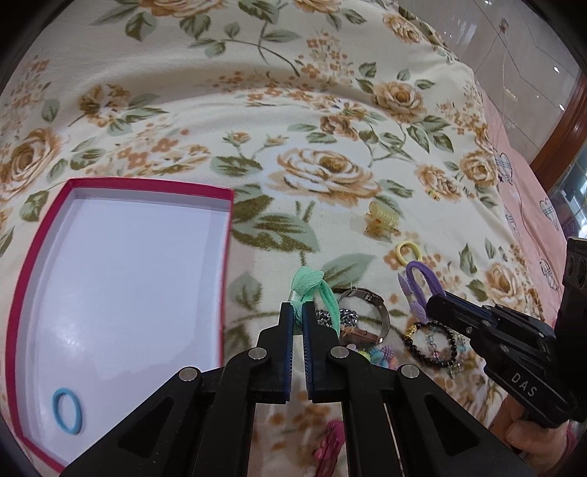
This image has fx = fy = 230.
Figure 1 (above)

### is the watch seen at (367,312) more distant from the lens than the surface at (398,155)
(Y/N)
N

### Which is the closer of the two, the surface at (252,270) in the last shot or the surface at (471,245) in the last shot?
surface at (252,270) in the last shot

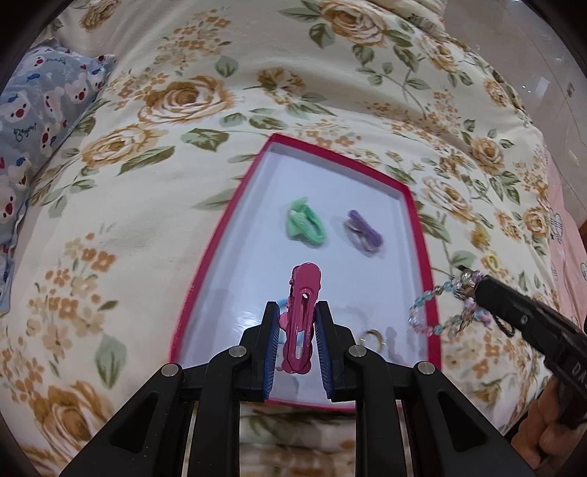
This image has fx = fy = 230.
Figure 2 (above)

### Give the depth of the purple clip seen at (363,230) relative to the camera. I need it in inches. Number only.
9.2

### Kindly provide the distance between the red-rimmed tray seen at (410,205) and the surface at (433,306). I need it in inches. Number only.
5.9

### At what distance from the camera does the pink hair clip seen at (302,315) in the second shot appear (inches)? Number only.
4.4

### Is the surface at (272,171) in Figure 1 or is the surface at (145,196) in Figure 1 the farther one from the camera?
surface at (272,171) in Figure 1

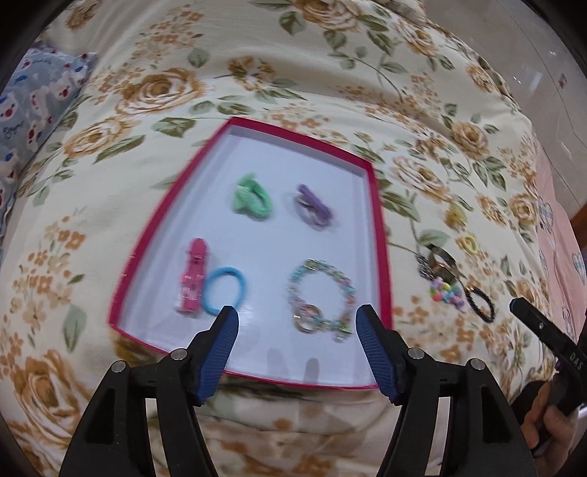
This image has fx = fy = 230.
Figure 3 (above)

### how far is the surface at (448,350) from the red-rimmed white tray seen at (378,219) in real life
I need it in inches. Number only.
6.8

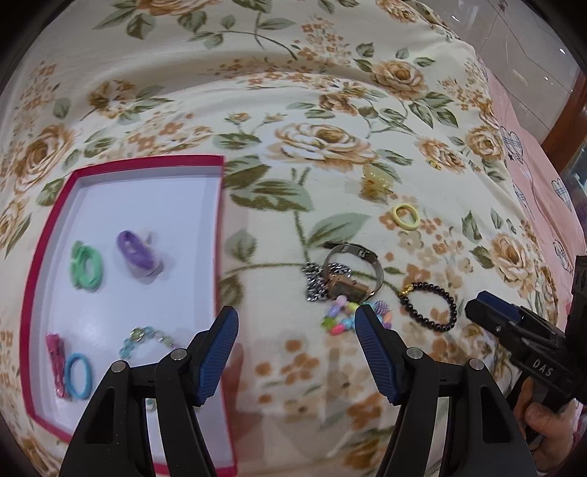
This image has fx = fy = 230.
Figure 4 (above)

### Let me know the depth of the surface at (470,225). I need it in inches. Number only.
10.7

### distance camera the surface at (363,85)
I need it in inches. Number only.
16.7

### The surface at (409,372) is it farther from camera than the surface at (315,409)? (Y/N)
N

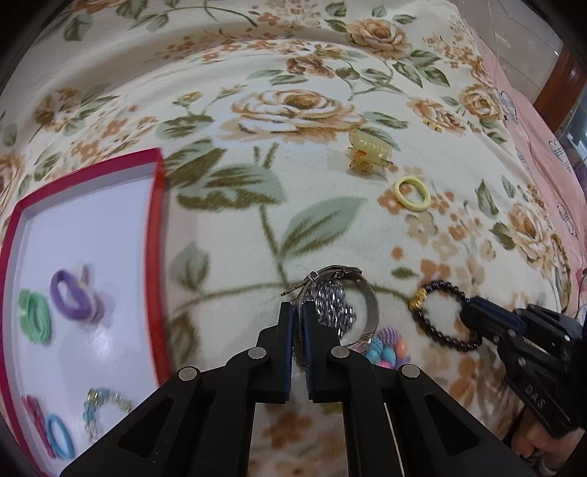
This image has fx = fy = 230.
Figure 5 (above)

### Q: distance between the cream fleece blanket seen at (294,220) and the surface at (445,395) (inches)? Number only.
5.5

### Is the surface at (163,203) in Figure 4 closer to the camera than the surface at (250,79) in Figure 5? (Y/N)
Y

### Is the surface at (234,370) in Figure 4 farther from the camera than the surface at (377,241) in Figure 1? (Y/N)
N

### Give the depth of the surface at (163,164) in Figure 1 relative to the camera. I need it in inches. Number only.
9.3

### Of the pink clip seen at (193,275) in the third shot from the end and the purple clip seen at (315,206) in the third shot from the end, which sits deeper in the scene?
purple clip

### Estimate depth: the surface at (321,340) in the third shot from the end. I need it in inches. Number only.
6.9

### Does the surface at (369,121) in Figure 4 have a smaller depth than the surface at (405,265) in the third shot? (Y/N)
N

